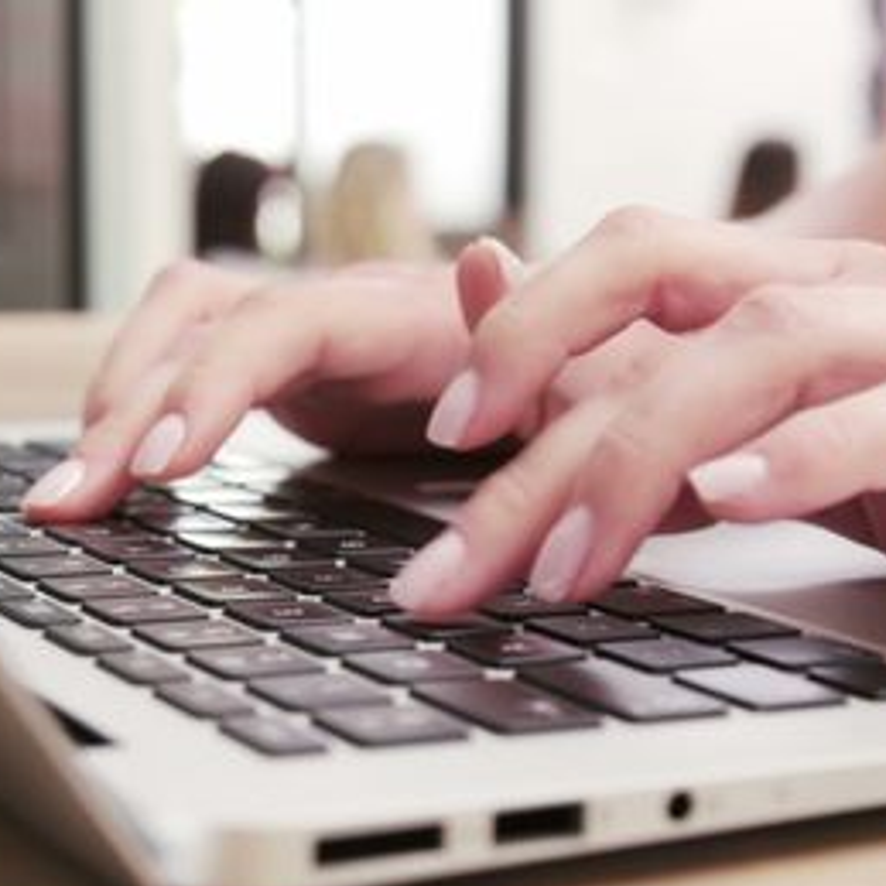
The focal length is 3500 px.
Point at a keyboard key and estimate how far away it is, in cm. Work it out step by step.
Location: (624, 692)
Endpoints: (525, 672), (726, 709)
Size in the image = √((726 - 525)² + (709 - 672)²) = 204 px
Physical size ≈ 3.1 cm
Distance = focal length · physical size / size in the image = 3500 · 3.1 / 204 = 53.2 cm
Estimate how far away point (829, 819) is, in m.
0.512
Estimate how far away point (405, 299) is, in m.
0.787
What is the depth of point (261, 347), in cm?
73.6
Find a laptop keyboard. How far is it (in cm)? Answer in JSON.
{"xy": [323, 617], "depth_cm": 57.9}
